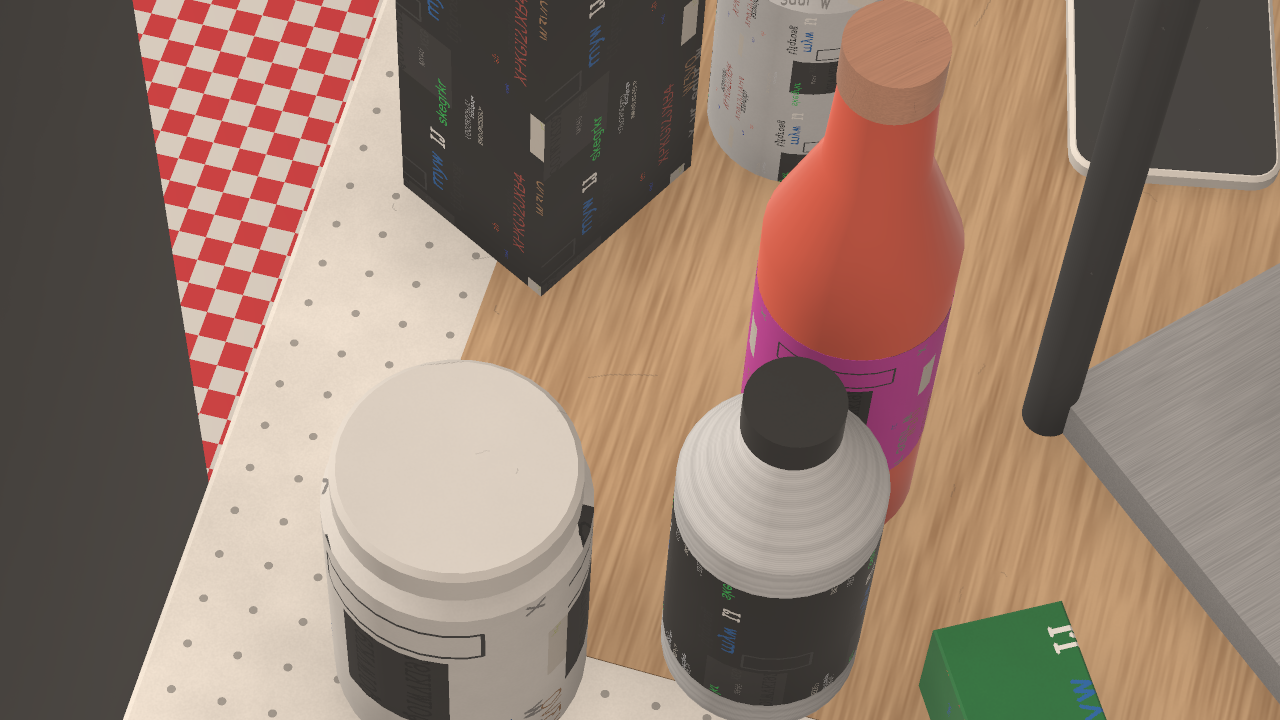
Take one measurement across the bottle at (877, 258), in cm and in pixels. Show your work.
Actual size ≈ 5.9 cm
Endpoints: (761, 232), (957, 276)
Size in the image = √((957 − 761)² + (276 − 232)²) = 201 px
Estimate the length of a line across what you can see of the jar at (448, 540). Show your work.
Actual size ≈ 7.8 cm
Endpoints: (323, 540), (592, 540)
Size in the image = 592 − 323 = 269 px
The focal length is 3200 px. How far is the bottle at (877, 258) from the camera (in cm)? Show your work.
Distance = focal length × actual size ÷ size in the image = 3200 × 5.9 ÷ 201 = 93.9 cm
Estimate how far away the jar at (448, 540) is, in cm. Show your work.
Distance = focal length × actual size ÷ size in the image = 3200 × 7.8 ÷ 269 = 92.8 cm
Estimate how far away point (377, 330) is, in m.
1.084
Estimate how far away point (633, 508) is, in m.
1.051
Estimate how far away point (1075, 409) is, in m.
1.057
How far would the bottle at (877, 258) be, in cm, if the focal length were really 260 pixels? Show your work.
Distance = focal length × actual size ÷ size in the image = 260 × 5.9 ÷ 201 = 7.6 cm
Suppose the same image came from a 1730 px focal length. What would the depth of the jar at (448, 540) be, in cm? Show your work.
Distance = focal length × actual size ÷ size in the image = 1730 × 7.8 ÷ 269 = 50.2 cm
